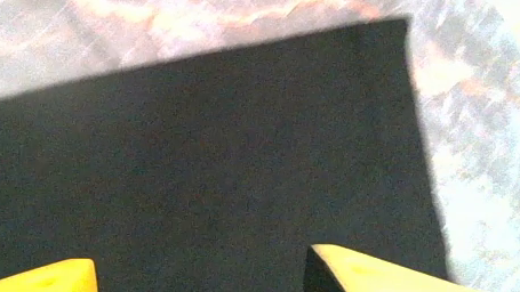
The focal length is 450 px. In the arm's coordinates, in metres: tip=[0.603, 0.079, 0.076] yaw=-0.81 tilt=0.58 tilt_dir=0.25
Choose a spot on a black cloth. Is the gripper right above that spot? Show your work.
Black cloth: pixel (193, 173)
Where the gripper would land: (150, 218)
Error right in the picture ≈ 0.015 m
Error up in the picture ≈ 0.014 m
Picture right, in the arm's axes = (cos(yaw), sin(yaw)) = (cos(-0.81), sin(-0.81)) = (0.689, -0.724)
Picture up, in the arm's axes = (-sin(yaw), cos(yaw)) = (0.724, 0.689)
Move = error right × picture right + error up × picture up = 0.015 × (0.689, -0.724) + 0.014 × (0.724, 0.689) = (0.020, -0.001) m
Goal = tip + move = (0.603, 0.079) + (0.020, -0.001) = (0.623, 0.078) m
Length of the move = √(0.020² + (-0.001)²) = 0.02002 m
Lined up (within 0.02 m)? 0.02002 ≥ 0.02, so no
